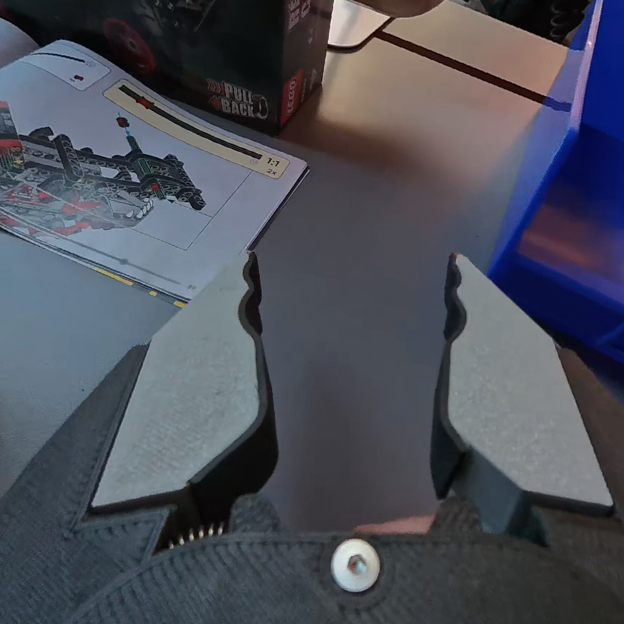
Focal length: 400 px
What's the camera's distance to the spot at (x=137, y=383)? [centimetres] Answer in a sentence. The camera is separated from the spot at (x=137, y=383) by 9 centimetres.
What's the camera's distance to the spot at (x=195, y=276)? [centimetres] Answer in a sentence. The camera is separated from the spot at (x=195, y=276) by 21 centimetres.
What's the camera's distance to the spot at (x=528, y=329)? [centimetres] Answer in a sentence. The camera is separated from the spot at (x=528, y=329) by 9 centimetres.
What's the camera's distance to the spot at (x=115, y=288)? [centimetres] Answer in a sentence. The camera is separated from the spot at (x=115, y=288) by 20 centimetres.
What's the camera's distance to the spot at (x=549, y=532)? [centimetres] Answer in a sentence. The camera is separated from the spot at (x=549, y=532) by 6 centimetres.
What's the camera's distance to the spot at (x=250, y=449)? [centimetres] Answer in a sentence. The camera is separated from the spot at (x=250, y=449) by 7 centimetres.
